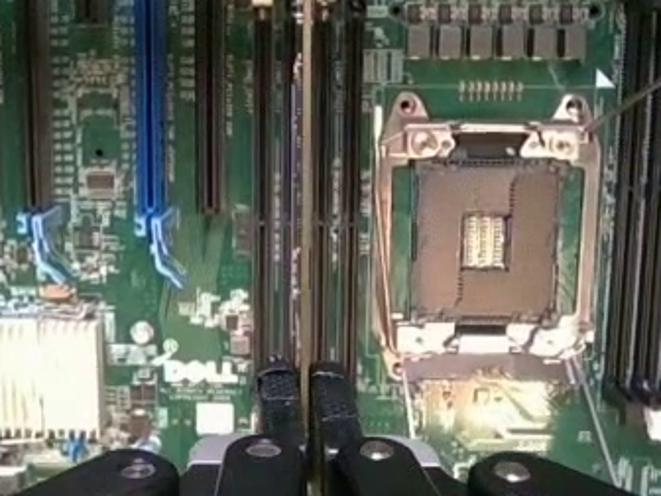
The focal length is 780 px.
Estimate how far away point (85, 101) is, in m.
0.271
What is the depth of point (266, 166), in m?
0.268
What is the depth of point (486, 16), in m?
0.260
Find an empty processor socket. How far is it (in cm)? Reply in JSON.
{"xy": [479, 235], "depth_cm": 26.8}
